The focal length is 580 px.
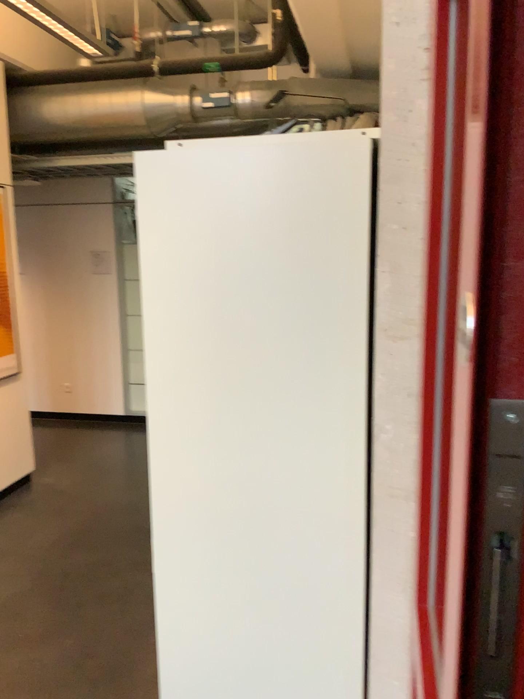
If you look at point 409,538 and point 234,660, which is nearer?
point 409,538

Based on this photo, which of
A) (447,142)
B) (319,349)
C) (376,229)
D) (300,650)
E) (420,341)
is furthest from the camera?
(300,650)

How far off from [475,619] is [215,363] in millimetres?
864

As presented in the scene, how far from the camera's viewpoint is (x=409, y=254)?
1.02 meters

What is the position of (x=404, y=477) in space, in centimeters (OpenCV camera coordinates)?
(27, 26, 109)

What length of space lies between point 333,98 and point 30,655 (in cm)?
395

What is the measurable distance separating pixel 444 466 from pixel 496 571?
1.64 ft

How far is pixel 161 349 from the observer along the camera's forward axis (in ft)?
4.29

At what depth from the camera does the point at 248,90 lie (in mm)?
4035

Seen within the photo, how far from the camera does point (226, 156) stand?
122 centimetres

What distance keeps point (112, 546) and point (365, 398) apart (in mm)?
2649

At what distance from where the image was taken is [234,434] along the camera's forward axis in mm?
1297

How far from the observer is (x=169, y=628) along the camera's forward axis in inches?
55.4

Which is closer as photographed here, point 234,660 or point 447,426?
point 447,426

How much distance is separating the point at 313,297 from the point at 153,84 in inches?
133

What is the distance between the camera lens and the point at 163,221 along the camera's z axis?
1.25m

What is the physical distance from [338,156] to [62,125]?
363 cm

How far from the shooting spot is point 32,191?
4.91 meters

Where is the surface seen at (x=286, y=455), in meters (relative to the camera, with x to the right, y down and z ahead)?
(0.06, 0.25, 1.28)

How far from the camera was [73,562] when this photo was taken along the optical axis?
10.5ft

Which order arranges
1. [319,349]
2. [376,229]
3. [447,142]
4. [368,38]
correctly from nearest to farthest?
[447,142], [376,229], [319,349], [368,38]

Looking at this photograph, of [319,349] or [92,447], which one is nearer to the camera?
[319,349]

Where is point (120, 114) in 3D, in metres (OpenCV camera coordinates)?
(-1.00, -1.61, 4.12)
